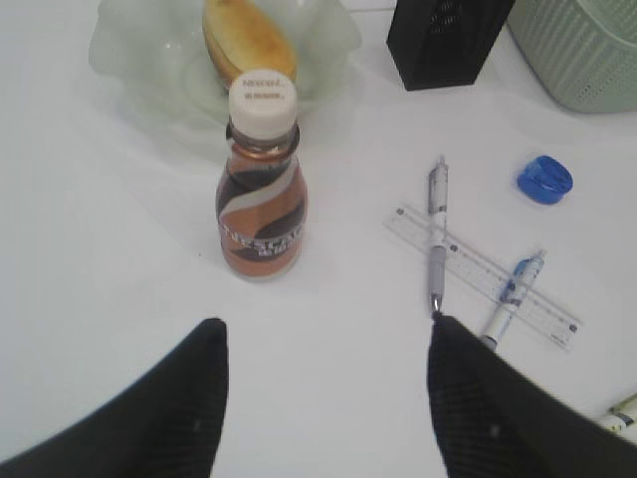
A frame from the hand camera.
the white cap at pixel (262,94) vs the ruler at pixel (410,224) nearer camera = The white cap.
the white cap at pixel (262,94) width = 3 centimeters.
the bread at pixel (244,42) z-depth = 39 centimeters.
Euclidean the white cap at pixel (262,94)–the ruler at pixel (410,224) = 20 centimeters.
